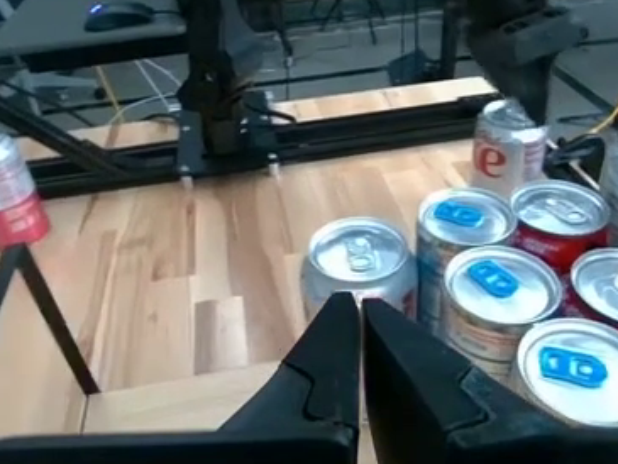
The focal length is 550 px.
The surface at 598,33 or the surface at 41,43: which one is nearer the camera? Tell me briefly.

Should be the surface at 41,43.

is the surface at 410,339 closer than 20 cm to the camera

Yes

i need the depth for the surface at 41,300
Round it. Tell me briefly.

Close to 33 cm.

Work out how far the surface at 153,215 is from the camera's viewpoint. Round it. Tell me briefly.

63 cm, roughly.

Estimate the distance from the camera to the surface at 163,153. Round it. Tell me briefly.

Estimated at 71 cm.

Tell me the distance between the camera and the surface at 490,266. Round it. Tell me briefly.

Around 26 cm.

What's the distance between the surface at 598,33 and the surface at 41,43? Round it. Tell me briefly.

~341 cm

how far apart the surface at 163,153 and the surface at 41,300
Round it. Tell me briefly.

Around 41 cm.

